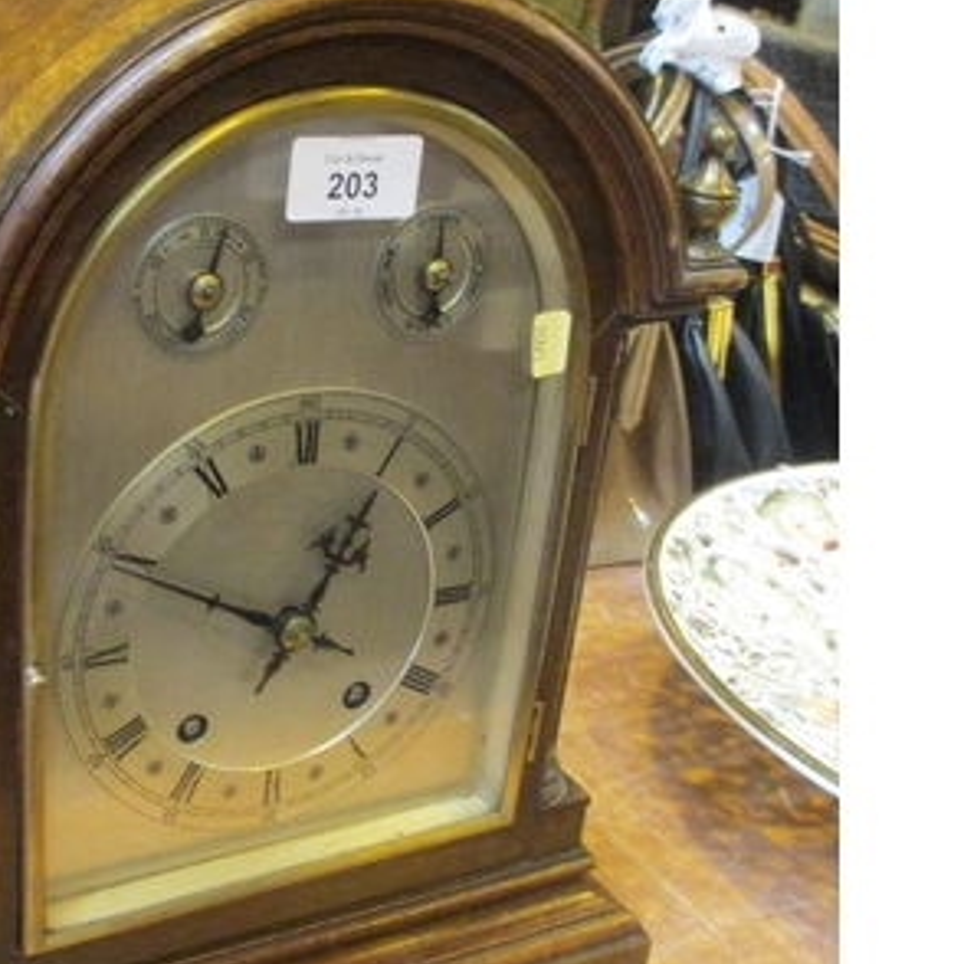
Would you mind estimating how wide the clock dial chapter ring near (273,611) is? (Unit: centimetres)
13.8
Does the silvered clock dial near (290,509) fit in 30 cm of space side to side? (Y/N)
Y
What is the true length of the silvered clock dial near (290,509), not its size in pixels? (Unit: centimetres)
23.3
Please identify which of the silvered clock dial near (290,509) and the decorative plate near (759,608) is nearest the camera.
silvered clock dial
